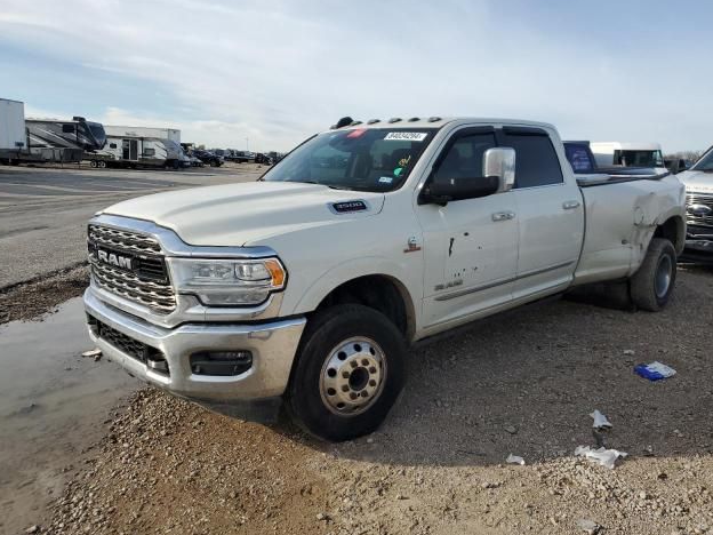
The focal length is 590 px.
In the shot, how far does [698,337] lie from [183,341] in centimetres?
471

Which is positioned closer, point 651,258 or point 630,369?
point 630,369

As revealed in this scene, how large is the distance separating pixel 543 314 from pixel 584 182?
142 cm

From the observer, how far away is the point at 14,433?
3592 millimetres

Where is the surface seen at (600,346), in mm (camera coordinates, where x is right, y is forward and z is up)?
(2136, 5190, -695)

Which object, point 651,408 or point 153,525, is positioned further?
point 651,408

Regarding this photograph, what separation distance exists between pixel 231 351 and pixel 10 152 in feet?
116

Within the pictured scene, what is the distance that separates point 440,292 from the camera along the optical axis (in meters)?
3.92

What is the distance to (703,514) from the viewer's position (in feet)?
9.30

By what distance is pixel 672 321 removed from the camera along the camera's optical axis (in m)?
5.94

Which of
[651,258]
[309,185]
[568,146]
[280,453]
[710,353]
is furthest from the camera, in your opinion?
[568,146]

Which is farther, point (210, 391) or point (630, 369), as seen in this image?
point (630, 369)

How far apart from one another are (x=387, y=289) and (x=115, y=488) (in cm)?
190

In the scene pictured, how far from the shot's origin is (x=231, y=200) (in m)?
3.60

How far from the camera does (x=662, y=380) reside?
446 cm

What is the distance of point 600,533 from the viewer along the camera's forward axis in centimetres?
271

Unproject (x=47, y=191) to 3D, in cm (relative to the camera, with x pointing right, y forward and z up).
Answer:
(-1047, 2008, 257)

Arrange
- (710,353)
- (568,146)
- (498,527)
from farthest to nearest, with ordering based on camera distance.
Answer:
(568,146), (710,353), (498,527)

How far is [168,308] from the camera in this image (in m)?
3.07

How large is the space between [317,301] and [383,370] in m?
0.68

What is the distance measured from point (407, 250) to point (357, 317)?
0.56 metres

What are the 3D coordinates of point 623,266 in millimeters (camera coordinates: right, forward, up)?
(2603, 5785, 6)

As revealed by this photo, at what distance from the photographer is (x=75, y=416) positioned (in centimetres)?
384
